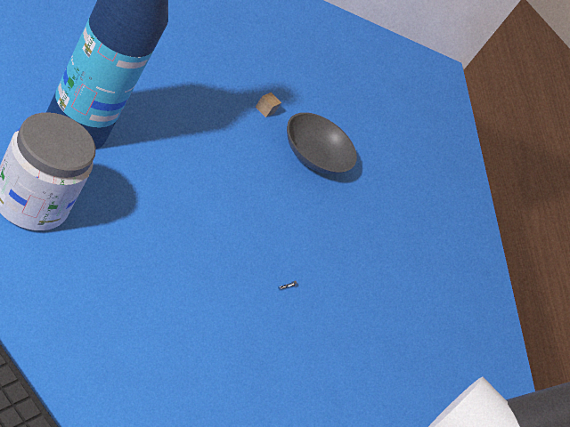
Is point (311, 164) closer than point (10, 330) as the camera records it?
No

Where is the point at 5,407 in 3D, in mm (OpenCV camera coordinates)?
(-244, 170, 850)

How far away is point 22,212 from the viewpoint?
984 mm

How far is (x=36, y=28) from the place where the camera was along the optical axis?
122.0cm

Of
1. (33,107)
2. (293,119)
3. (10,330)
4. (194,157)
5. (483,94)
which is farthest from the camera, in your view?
(483,94)

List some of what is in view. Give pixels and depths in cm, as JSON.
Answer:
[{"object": "bowl", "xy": [321, 143], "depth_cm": 134.8}]

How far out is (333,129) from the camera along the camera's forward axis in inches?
53.21

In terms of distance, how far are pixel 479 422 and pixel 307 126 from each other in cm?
75.1

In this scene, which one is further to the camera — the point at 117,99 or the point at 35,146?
the point at 117,99

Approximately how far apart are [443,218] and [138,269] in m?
0.512

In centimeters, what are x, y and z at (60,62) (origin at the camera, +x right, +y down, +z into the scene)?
(-27.7, -18.6, 120.0)

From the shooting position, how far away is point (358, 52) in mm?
1567

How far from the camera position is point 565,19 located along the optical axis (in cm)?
392.3

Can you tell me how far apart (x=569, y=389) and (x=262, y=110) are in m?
0.747

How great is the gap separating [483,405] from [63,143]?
515mm

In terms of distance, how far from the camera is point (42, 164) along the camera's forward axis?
0.942 meters

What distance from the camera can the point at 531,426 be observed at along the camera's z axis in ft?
2.140

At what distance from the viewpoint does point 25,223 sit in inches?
39.17
